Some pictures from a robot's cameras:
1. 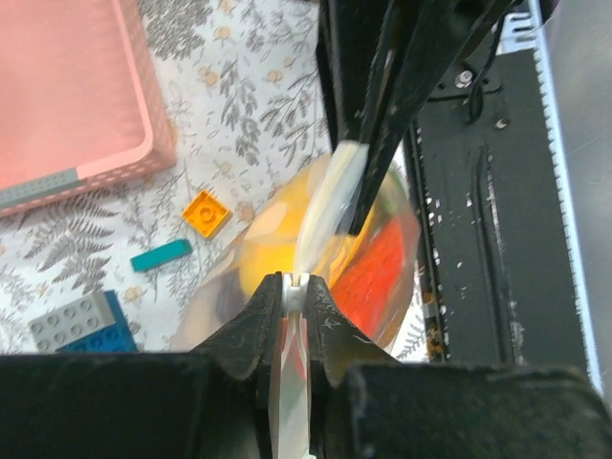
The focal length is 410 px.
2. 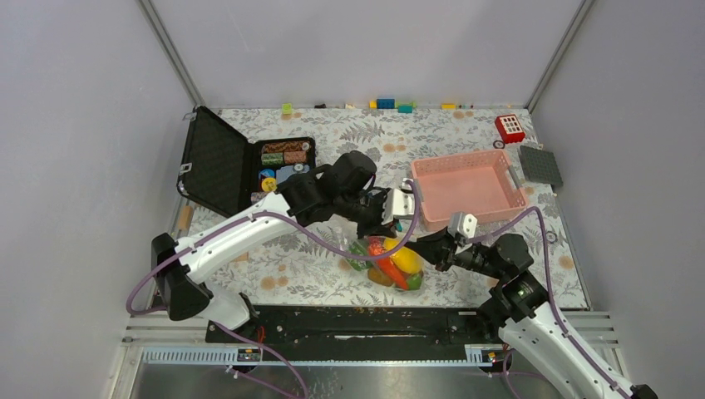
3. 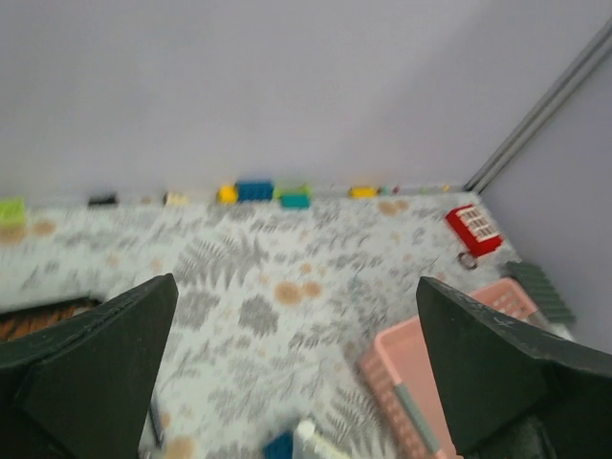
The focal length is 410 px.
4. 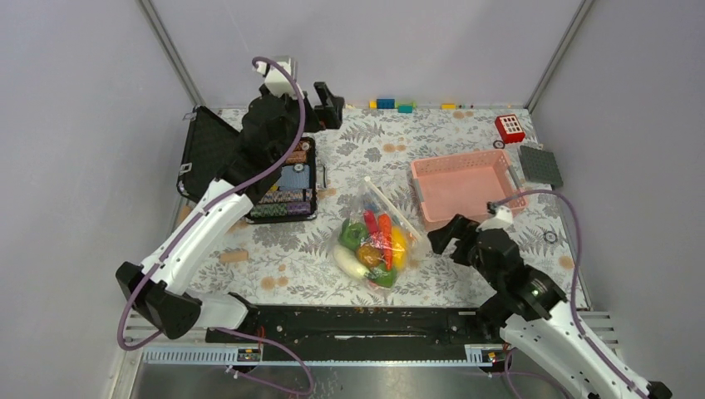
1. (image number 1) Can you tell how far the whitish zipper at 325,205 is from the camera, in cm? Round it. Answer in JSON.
{"value_cm": 14}
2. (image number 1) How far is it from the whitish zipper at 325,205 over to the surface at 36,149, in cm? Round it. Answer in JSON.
{"value_cm": 38}
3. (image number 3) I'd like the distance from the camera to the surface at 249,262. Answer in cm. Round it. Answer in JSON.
{"value_cm": 63}
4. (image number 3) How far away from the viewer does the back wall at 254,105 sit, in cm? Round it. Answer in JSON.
{"value_cm": 57}
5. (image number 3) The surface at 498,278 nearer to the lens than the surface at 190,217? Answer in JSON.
{"value": false}
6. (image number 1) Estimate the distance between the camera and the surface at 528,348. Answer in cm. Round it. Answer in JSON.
{"value_cm": 36}
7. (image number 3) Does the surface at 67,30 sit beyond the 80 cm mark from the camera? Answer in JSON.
{"value": false}
